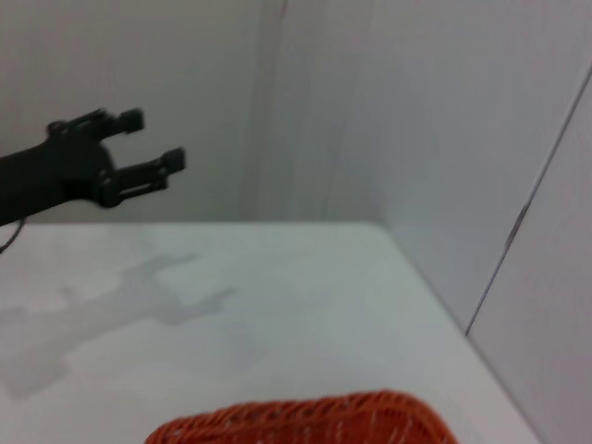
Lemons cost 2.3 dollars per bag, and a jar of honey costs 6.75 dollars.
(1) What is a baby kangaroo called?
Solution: A joey
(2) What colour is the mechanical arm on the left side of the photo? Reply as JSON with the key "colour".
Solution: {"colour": "black"}
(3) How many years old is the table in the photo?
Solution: The photo doesn't show how old the table is, so I can't tell.
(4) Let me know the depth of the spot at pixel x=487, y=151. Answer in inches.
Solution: 24.2
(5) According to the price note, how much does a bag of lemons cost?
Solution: 2.3 dollars
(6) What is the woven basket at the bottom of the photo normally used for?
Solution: Holding or carrying things
